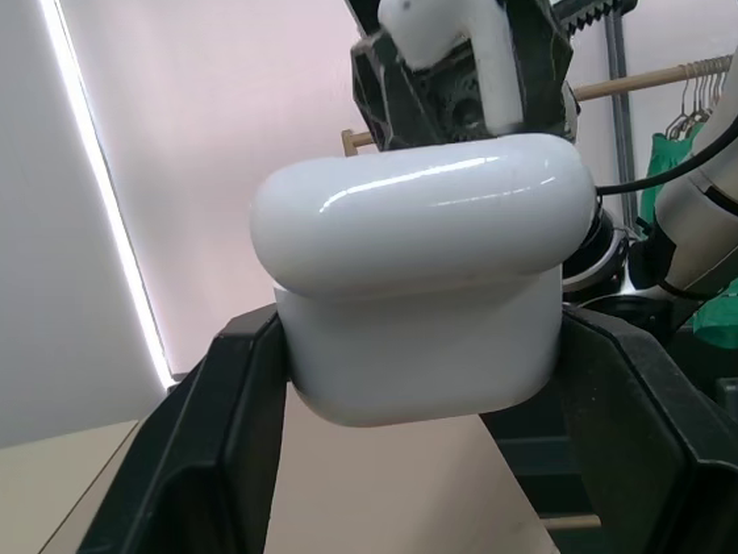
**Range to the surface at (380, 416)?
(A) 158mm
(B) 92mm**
B

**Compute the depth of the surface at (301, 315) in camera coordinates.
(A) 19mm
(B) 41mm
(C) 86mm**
C

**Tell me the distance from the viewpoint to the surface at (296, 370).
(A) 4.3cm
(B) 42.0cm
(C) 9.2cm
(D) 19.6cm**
C

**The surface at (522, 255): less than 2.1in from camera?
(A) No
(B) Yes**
A

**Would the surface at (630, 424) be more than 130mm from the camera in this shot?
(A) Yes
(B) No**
B

